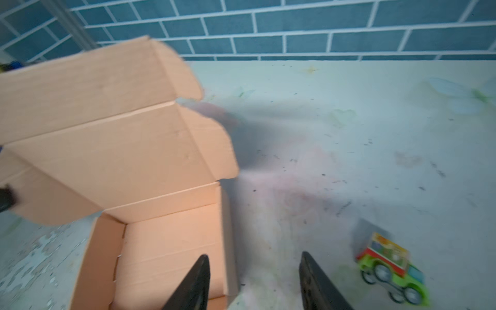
Bucketing x into two bins where bin 0 is the left half, which does the toy truck fall in, column 0 or column 1?

column 1

Suppose the image were accidentally flipped left-to-right. On which side of centre would the paper box near x=104, y=146 then be, left or right?

right

Suppose two copies of the toy truck slid sideways at the same speed in opposite directions. Which way, right or left, is the one that exits the photo first going?

right

If the paper box near x=104, y=146 were nudged away from the picture's centre line, which way would it travel, right or left?

left

